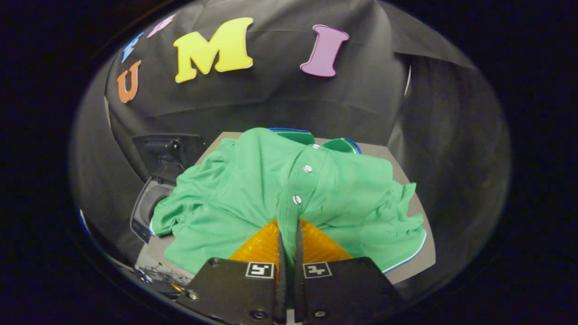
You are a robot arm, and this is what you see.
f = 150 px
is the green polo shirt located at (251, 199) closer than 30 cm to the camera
Yes.
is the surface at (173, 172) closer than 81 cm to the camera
Yes.
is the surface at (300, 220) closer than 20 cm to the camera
Yes.
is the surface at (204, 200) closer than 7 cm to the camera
No.
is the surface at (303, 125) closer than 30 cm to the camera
No.
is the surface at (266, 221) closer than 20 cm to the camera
Yes.
